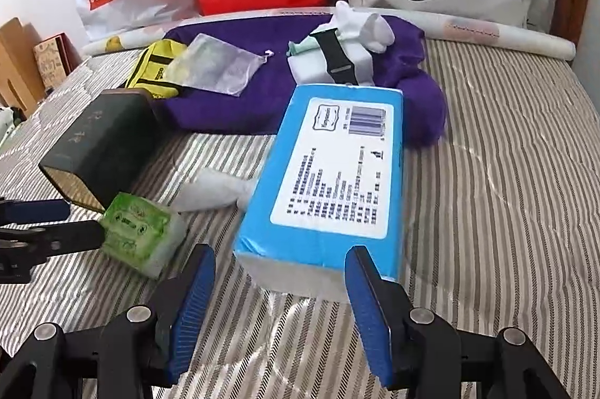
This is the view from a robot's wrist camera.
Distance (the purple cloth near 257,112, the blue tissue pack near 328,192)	139mm
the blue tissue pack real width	86mm
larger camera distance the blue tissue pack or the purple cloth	The purple cloth
